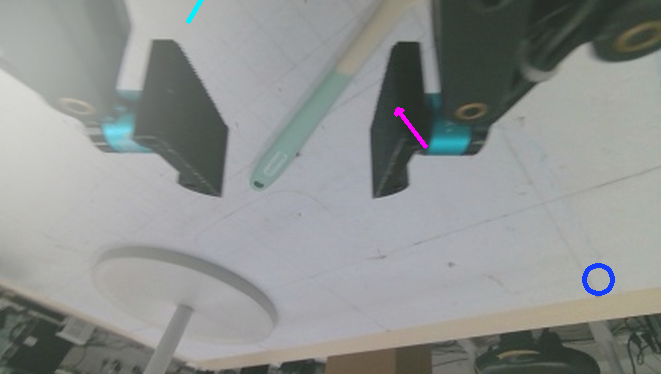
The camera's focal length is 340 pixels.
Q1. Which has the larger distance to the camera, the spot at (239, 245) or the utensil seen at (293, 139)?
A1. The spot at (239, 245).

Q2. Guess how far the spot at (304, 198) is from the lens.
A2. 23.8 centimetres.

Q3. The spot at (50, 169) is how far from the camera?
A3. 25.9 centimetres.

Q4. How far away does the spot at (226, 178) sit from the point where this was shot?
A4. 23.6 centimetres.

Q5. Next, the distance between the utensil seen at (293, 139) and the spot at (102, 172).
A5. 15.9 centimetres.

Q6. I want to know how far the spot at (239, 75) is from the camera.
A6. 17.8 centimetres.

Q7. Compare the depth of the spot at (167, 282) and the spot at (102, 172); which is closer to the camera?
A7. The spot at (102, 172).

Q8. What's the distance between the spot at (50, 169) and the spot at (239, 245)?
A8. 15.6 centimetres.

